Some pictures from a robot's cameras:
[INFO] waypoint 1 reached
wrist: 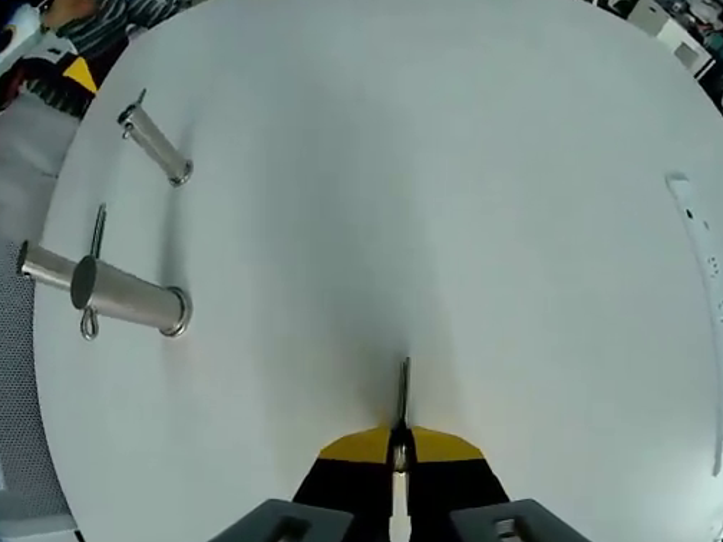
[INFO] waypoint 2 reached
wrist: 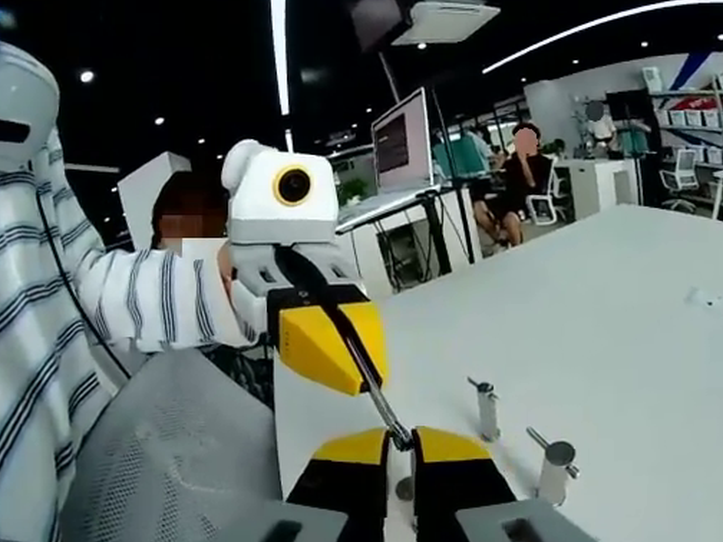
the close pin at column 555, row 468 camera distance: 12.0 cm
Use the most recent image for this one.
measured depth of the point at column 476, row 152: 168.4 cm
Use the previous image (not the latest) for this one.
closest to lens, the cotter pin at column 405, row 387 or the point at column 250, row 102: the cotter pin at column 405, row 387
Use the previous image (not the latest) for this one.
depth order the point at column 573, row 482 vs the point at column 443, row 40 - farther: the point at column 443, row 40
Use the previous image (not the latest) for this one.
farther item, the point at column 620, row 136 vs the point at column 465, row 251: the point at column 620, row 136
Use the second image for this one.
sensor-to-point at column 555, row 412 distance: 21.6 cm
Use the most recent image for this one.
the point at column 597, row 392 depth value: 21.1 cm
